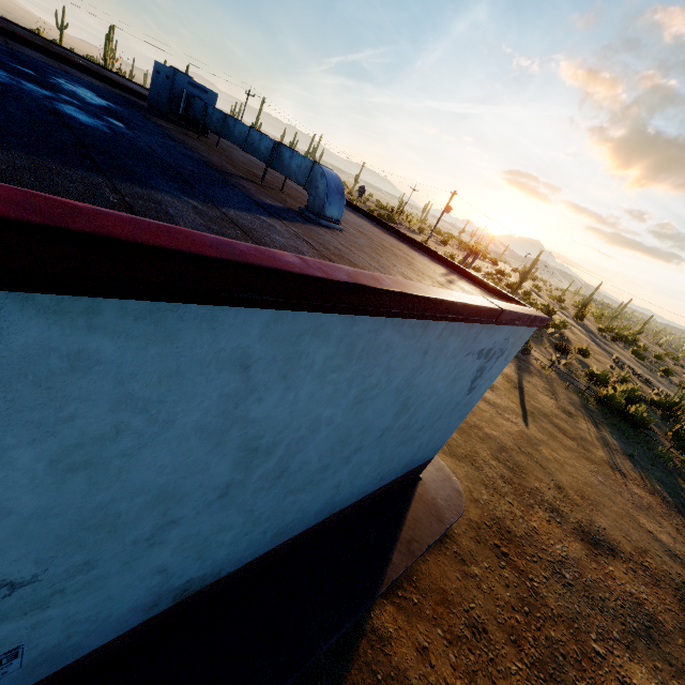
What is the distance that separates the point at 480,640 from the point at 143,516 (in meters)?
6.61

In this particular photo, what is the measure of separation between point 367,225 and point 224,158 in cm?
332

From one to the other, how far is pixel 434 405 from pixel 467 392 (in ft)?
4.35

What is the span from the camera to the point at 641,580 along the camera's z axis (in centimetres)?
959

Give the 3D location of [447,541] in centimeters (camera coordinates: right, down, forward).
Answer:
(237, 447, 771)

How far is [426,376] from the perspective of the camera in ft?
15.4

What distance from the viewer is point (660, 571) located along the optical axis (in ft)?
34.1

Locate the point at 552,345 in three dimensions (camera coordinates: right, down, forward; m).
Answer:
(22.45, 0.29, 36.56)

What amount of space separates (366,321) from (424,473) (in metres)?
7.66

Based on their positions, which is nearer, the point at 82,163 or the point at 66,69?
the point at 82,163

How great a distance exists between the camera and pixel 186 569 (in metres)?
3.61

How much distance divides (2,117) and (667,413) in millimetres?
42916

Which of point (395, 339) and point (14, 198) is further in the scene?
point (395, 339)

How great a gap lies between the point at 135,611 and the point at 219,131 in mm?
7670

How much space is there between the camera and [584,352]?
36.7 meters

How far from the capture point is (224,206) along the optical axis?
326 centimetres

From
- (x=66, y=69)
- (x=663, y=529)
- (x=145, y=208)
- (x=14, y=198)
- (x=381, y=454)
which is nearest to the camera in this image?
(x=14, y=198)

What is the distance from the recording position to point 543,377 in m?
24.1

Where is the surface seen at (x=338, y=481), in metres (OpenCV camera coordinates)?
(-0.06, 2.04, 5.04)

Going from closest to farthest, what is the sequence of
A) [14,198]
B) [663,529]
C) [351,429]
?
[14,198], [351,429], [663,529]

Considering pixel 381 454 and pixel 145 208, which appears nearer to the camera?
pixel 145 208

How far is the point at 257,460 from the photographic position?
316cm

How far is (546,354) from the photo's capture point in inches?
1217
